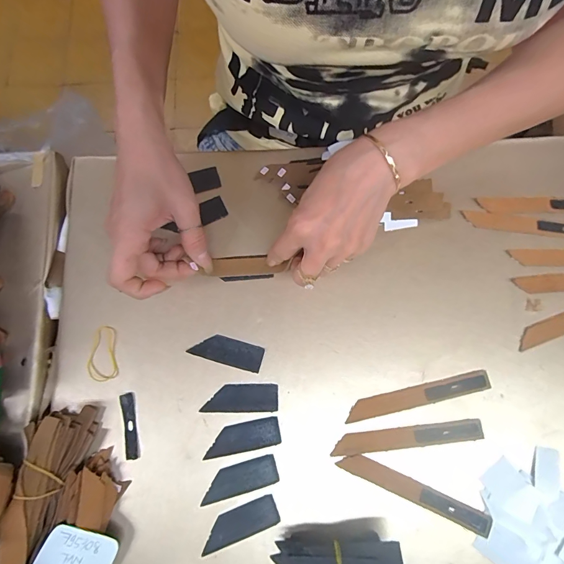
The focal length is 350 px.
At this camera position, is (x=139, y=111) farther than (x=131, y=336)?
No

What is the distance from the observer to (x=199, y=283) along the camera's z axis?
1.060ft

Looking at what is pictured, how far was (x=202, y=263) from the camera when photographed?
0.311 meters

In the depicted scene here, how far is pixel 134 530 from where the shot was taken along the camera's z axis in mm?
281

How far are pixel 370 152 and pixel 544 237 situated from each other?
0.205m

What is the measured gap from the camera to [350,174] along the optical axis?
0.255 metres

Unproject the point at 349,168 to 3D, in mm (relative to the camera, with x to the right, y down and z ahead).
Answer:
(49, -83, 256)

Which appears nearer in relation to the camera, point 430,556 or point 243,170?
point 430,556

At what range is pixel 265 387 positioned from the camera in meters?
0.304

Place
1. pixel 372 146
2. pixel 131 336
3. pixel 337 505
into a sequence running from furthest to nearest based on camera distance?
pixel 131 336
pixel 337 505
pixel 372 146

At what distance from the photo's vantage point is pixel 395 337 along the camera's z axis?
1.027ft

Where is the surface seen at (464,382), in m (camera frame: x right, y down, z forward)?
(0.157, 0.086, 0.301)

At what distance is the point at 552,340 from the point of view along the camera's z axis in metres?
0.309

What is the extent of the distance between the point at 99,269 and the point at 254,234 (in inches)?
6.02

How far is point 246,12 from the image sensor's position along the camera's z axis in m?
0.192

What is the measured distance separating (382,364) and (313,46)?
245 millimetres

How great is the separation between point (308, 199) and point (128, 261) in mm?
144

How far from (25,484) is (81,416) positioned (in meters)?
0.055

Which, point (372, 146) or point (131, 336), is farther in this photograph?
point (131, 336)

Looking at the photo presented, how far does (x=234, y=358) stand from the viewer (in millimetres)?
312

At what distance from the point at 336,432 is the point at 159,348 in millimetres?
171

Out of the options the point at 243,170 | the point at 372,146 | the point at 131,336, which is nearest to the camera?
the point at 372,146

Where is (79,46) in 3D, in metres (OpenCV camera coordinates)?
(-0.731, -0.852, 1.264)
